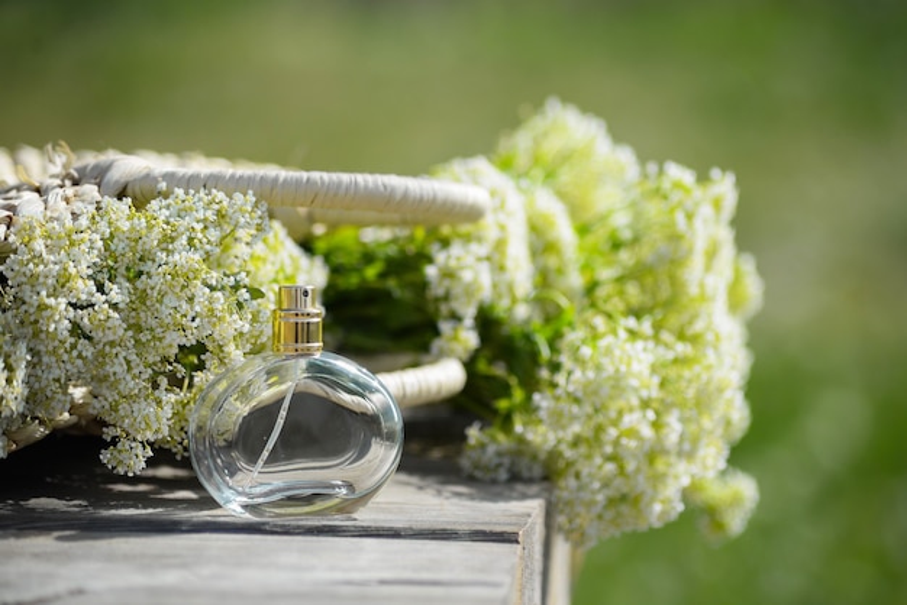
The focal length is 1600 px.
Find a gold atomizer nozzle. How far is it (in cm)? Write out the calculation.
Position in the image: (297, 320)
Endpoints: (297, 285), (297, 353)
Span in pixels = 353 - 285 = 68 px
Physical span ≈ 2.4 cm
Depth = focal length · physical span / span in pixels = 1600 · 2.4 / 68 = 56.5 cm
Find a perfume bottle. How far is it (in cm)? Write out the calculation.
Position in the image: (294, 424)
Endpoints: (239, 514), (338, 355)
Span in pixels = √((338 - 239)² + (514 - 355)²) = 187 px
Physical span ≈ 6.6 cm
Depth = focal length · physical span / span in pixels = 1600 · 6.6 / 187 = 56.5 cm
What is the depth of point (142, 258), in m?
0.582
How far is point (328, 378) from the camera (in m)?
0.566
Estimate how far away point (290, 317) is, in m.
0.560
